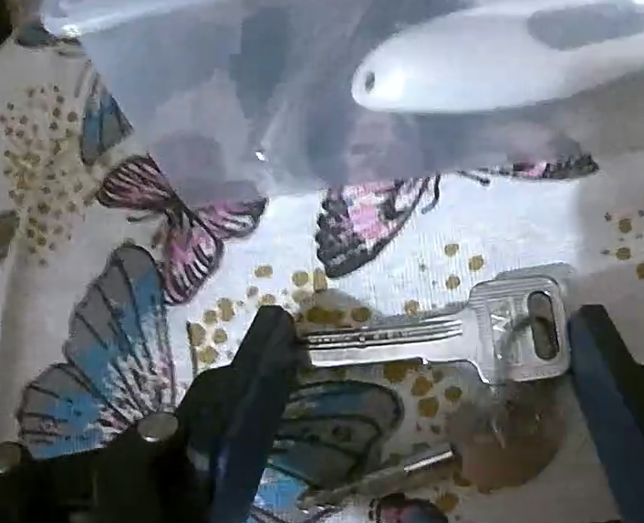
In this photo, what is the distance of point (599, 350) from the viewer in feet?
0.308

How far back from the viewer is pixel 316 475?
0.120 meters

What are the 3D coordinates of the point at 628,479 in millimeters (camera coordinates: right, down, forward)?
(45, 36, 74)

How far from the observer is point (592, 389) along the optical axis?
95 millimetres

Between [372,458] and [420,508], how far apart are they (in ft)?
0.050

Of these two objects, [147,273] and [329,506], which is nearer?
[329,506]

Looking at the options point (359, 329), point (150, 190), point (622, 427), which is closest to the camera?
point (622, 427)

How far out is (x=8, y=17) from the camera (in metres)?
0.215

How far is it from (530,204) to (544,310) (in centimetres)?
3.3

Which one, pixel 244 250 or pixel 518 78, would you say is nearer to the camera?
pixel 518 78

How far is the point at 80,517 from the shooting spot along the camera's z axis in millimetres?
74

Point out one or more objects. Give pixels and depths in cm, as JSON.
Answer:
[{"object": "key", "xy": [434, 331], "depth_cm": 12.4}]

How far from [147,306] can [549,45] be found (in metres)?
0.115

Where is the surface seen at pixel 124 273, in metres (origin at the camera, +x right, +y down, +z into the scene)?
(-0.054, 0.005, 0.147)

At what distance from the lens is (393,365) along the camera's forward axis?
0.127 meters

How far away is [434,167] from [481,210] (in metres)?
0.017

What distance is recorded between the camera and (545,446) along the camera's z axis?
11.3cm

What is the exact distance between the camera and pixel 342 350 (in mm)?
127
